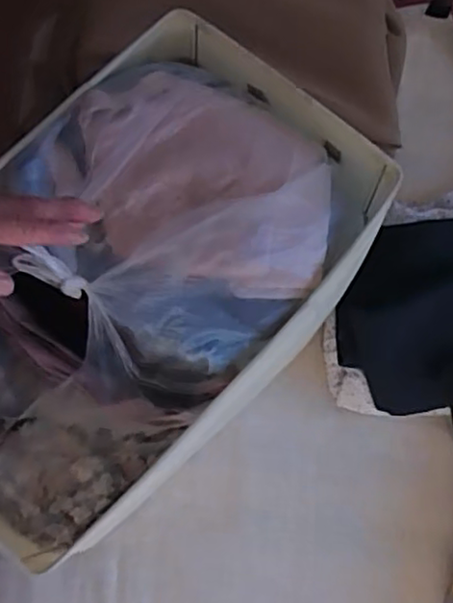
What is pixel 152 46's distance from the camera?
0.65 m

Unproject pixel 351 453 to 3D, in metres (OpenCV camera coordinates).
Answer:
(0.134, 0.165, 0.720)

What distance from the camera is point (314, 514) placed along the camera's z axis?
0.70 metres

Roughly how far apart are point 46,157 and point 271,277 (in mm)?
234

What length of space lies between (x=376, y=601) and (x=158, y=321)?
38.1cm

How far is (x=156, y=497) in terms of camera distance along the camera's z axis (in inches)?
27.34

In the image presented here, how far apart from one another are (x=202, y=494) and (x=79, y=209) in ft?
1.19

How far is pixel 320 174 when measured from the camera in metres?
0.59

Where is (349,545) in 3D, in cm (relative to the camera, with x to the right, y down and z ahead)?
(12.7, 25.5, 69.3)

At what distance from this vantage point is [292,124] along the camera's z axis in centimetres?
64.1

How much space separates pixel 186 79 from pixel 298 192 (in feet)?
0.58

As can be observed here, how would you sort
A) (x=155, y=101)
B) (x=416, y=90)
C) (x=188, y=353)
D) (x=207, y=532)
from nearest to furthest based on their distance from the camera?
(x=188, y=353), (x=155, y=101), (x=207, y=532), (x=416, y=90)

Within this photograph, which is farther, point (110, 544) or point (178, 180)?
point (110, 544)

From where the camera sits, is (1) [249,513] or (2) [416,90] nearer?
(1) [249,513]

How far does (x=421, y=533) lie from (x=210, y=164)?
439 mm

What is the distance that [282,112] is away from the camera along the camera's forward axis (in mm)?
642

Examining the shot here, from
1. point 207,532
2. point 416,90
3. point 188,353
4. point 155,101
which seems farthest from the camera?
point 416,90

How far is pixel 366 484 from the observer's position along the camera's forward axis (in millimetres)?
711

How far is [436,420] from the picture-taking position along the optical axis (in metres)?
0.73

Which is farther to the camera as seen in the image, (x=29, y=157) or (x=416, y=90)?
(x=416, y=90)

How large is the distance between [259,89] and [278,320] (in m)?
0.25

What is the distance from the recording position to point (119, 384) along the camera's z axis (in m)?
0.60

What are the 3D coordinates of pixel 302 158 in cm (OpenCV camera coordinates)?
(6.8, -12.9, 59.8)
